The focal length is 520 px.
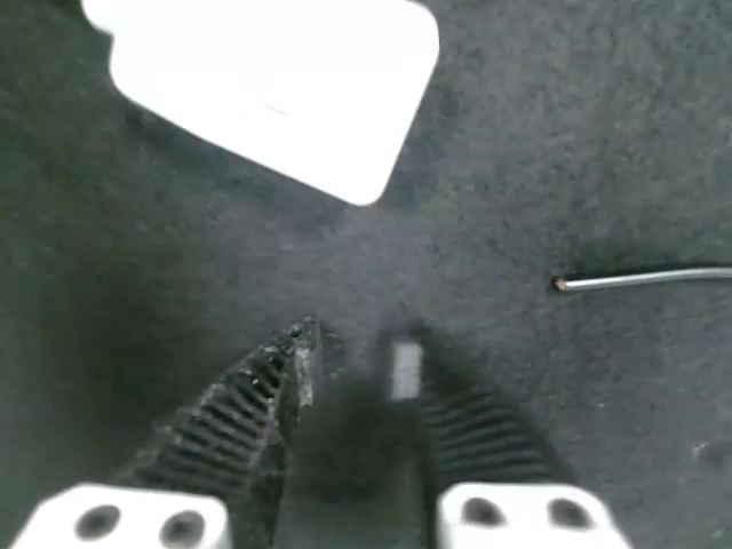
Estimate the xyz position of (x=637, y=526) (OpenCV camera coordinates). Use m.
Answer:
(0.081, 0.075, 0.151)

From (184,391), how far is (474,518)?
79mm

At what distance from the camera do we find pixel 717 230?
0.121 meters

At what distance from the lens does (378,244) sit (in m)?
0.118

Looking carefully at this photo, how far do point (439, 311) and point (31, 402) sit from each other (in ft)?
0.331

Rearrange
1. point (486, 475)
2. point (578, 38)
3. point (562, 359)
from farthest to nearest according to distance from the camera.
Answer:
point (562, 359)
point (578, 38)
point (486, 475)

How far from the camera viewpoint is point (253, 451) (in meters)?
0.088

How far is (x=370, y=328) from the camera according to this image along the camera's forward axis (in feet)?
0.409

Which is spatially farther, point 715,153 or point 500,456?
point 715,153

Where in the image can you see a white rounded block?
(275,87)

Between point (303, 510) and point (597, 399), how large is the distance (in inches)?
3.29

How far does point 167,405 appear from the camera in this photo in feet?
0.422

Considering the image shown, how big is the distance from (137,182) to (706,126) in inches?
4.83

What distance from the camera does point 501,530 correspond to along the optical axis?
2.79 inches

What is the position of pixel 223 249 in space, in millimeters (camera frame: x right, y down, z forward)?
(-30, -4, 116)

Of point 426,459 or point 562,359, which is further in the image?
point 562,359

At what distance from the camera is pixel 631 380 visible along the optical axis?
0.134 m

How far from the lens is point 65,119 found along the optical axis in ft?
0.345
